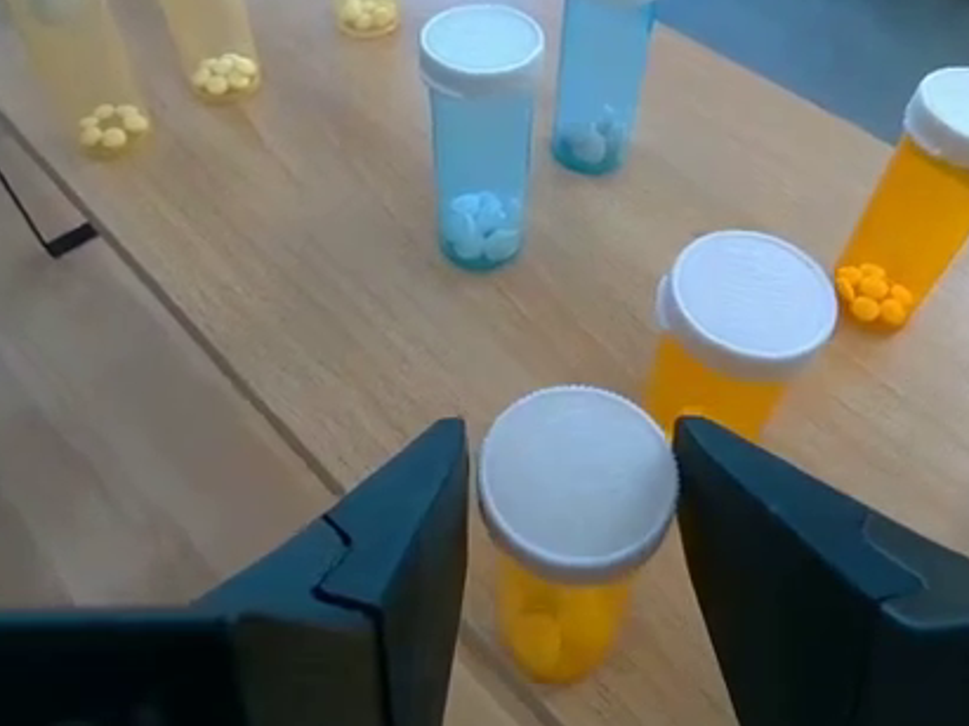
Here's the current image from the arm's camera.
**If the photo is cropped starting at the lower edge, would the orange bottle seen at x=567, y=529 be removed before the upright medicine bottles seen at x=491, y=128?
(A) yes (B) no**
A

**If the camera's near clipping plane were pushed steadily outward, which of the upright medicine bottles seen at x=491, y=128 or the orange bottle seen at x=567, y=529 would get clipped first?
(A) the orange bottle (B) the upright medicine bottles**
A

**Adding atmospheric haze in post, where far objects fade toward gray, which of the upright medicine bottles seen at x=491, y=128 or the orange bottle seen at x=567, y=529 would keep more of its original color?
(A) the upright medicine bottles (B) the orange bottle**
B

